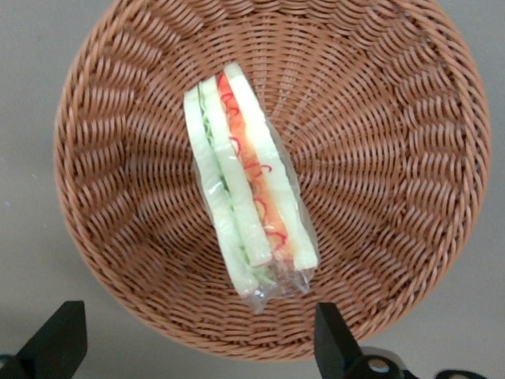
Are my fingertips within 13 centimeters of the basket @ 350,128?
no
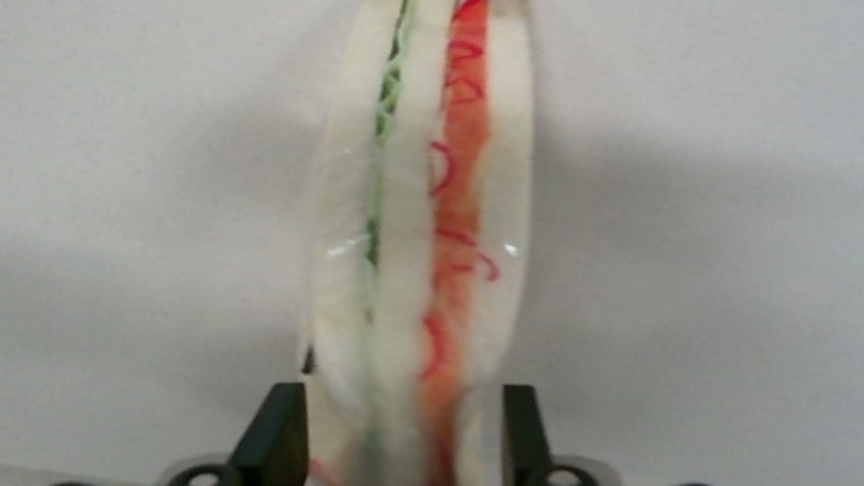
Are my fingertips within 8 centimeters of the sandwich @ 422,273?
yes
